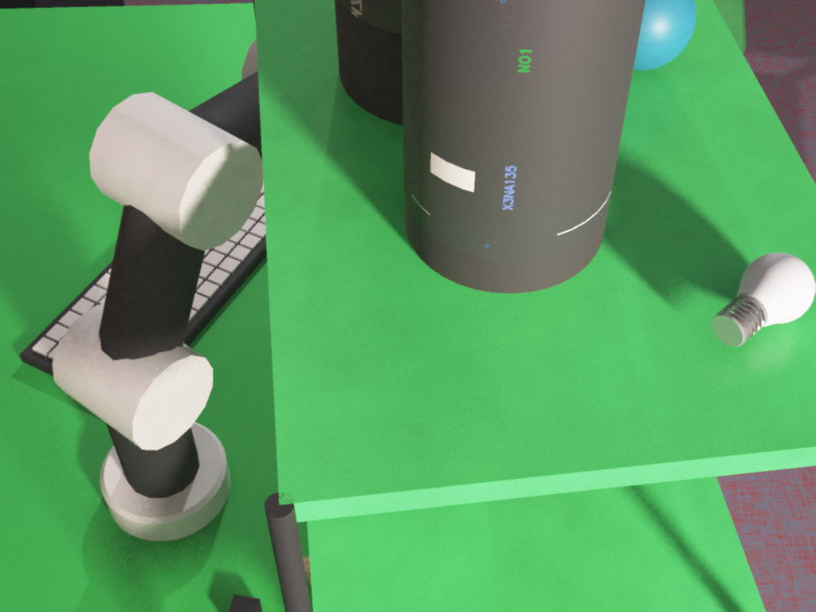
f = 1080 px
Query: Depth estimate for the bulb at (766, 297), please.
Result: I'd say 0.322 m.
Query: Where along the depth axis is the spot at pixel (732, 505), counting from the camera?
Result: Approximately 1.823 m.
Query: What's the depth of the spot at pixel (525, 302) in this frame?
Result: Close to 0.344 m.
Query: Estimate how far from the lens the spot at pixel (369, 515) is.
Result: Somewhere near 0.498 m.
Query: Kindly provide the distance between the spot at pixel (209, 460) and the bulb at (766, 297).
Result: Roughly 0.667 m in a straight line.
